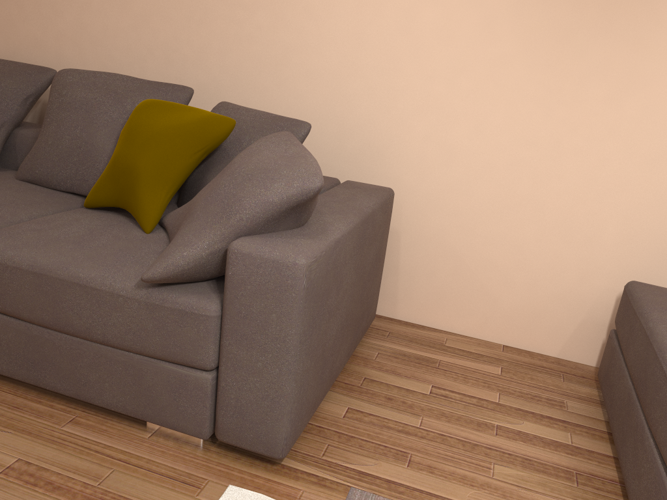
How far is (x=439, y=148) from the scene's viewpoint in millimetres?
2860

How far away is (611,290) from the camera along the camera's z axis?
279cm

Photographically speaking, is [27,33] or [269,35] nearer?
[269,35]

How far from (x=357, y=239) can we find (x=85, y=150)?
1.35 metres

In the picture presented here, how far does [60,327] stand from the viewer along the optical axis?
197cm

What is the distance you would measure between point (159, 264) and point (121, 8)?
6.84 ft

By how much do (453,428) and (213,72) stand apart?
7.13 feet

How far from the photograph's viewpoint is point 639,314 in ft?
7.28

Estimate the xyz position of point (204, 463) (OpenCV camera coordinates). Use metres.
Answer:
(-0.42, 0.70, 1.89)

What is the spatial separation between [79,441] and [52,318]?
16.5 inches

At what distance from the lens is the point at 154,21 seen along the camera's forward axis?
3.14m

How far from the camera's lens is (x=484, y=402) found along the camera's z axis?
2.46m

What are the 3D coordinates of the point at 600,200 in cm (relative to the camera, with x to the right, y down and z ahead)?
(125, -23, 270)

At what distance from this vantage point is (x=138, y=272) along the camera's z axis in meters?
1.92

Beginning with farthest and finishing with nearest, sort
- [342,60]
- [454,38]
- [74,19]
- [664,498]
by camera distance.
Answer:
[74,19]
[342,60]
[454,38]
[664,498]

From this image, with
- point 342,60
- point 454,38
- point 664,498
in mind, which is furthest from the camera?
point 342,60

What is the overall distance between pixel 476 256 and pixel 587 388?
80cm

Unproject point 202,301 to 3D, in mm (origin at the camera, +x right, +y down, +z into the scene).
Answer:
(-408, 159, 1794)

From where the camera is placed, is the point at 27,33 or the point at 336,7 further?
the point at 27,33

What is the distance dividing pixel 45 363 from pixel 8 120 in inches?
62.0

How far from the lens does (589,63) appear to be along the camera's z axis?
2.57 meters

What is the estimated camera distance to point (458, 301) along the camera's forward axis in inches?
120
